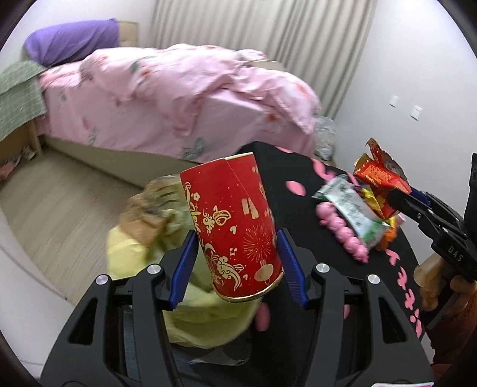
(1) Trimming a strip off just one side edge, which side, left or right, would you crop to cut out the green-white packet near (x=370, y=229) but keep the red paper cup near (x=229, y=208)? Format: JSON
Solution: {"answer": "right"}
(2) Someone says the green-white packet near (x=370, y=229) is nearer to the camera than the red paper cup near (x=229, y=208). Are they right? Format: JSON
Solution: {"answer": "no"}
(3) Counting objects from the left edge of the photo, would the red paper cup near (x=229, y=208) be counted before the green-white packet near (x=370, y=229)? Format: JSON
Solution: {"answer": "yes"}
